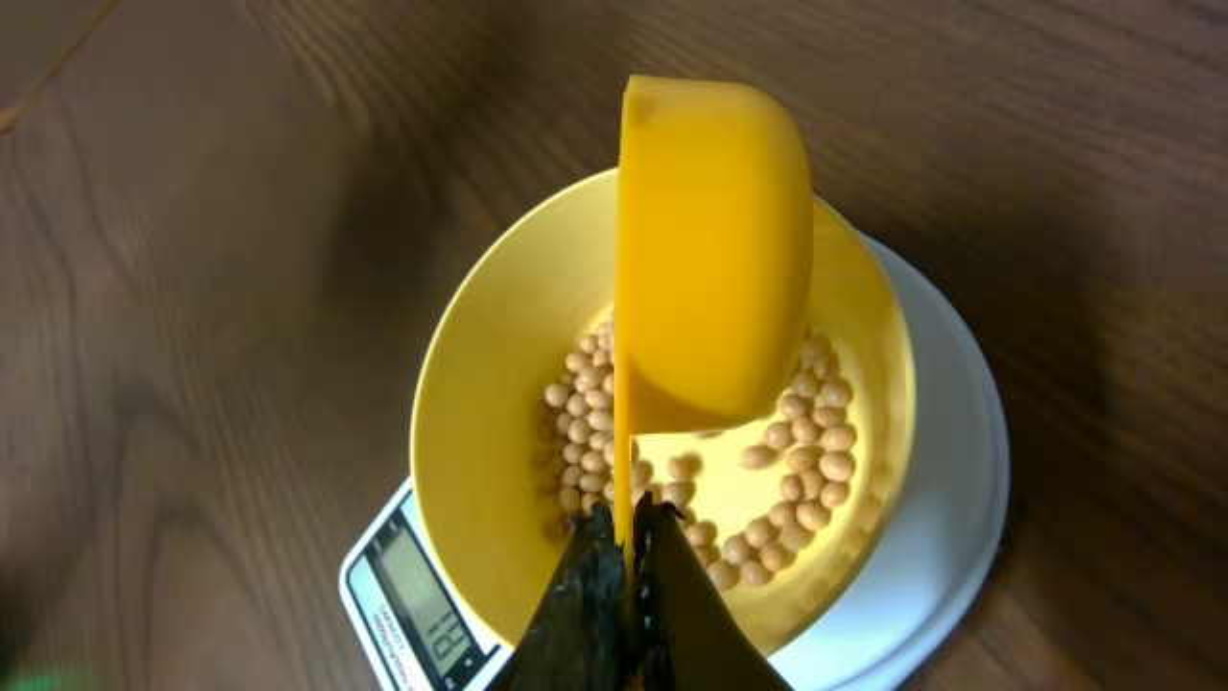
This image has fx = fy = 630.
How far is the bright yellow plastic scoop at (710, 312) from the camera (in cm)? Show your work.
Actual size ≈ 3.0 cm
Endpoints: (617, 310), (803, 315)
Size in the image = √((803 - 617)² + (315 - 310)²) = 186 px
Distance = focal length × actual size / size in the image = 630 × 3.0 / 186 = 10.2 cm
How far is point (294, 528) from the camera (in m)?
0.281
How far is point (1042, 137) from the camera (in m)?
0.201
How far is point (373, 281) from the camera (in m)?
0.316
